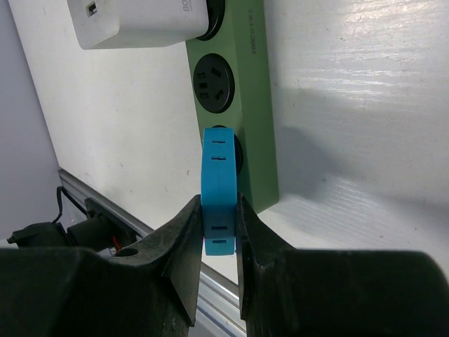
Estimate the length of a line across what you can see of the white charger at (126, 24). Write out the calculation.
True size ≈ 7.6 cm
Endpoints: (74, 24), (208, 24)
Apparent size = 208 − 74 = 134 px
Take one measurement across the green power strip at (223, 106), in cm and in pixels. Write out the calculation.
True size ≈ 5.1 cm
Endpoints: (197, 109), (271, 103)
Apparent size = √((271 − 197)² + (109 − 103)²) = 74 px
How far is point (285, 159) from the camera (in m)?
0.188
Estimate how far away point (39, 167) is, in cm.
66.8
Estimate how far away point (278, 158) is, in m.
0.192
